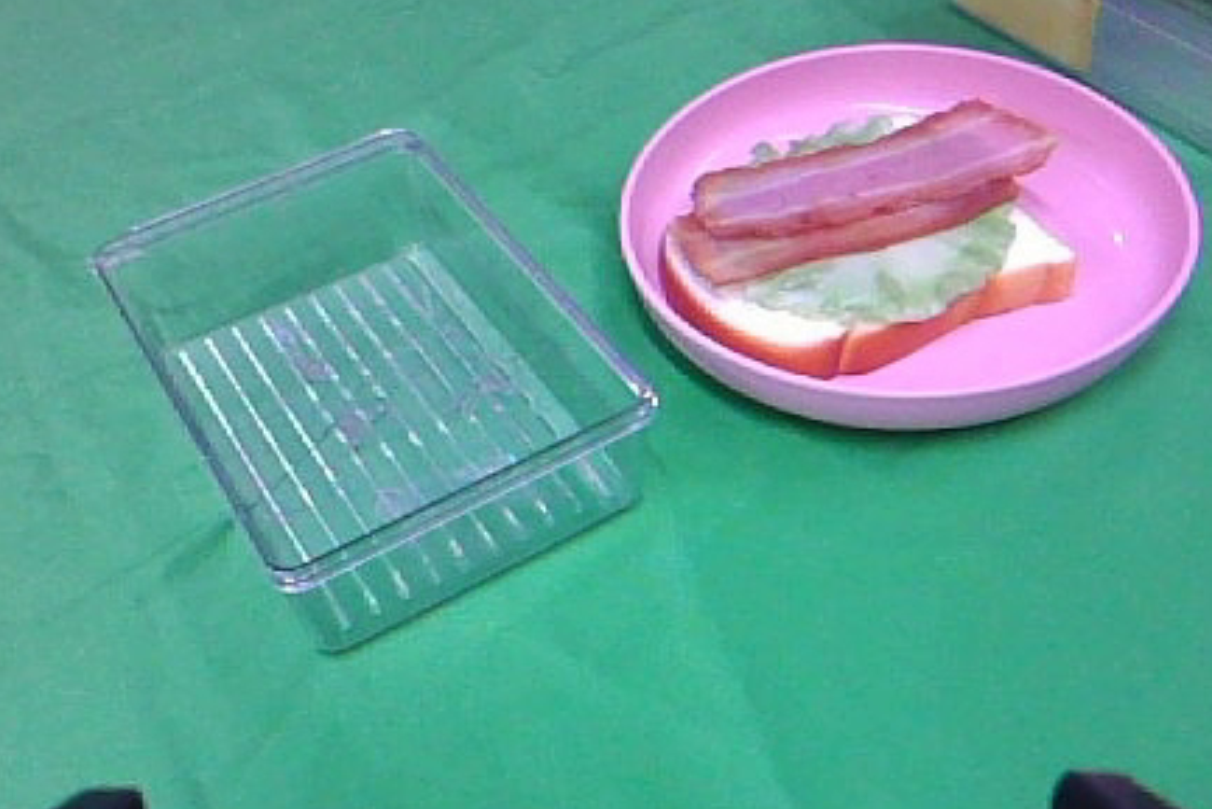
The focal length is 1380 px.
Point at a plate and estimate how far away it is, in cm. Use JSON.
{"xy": [1112, 191], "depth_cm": 54.0}
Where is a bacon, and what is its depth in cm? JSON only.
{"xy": [969, 144], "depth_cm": 52.9}
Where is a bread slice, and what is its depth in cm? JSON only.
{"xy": [807, 345], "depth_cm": 48.6}
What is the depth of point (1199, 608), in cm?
42.5
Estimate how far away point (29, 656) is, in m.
0.448
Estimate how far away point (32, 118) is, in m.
0.657
